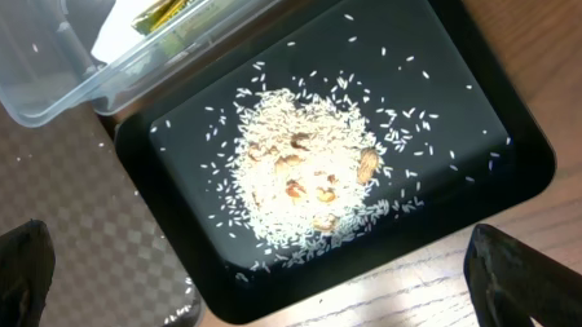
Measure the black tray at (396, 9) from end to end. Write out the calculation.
Actual size ≈ 28.3 cm
Edges: (173, 248), (492, 55)
Size in the image = √((492 − 173)² + (248 − 55)²) = 373 px
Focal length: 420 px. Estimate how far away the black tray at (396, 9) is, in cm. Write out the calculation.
Distance = focal length × actual size ÷ size in the image = 420 × 28.3 ÷ 373 = 31.9 cm
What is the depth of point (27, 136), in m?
0.395
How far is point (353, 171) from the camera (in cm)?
32.7
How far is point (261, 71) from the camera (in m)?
0.335
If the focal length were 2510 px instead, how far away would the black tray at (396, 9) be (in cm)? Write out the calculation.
Distance = focal length × actual size ÷ size in the image = 2510 × 28.3 ÷ 373 = 190.4 cm
